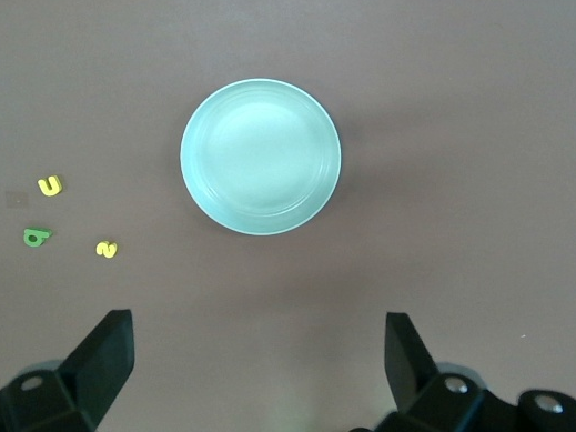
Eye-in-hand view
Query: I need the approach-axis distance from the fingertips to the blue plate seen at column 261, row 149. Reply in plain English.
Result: I'd say 15.5 inches.
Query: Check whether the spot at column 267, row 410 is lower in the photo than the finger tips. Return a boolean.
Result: True.
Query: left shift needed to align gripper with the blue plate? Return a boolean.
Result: true
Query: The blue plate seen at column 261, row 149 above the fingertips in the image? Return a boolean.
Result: True.
